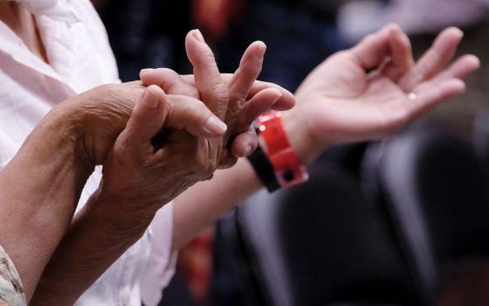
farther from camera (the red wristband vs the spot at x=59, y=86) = The red wristband.
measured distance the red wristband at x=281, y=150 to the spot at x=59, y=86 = 20.9 centimetres.
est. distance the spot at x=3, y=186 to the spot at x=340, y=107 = 33.2 centimetres.
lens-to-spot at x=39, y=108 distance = 81.9 centimetres.
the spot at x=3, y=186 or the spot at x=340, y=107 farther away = The spot at x=340, y=107.
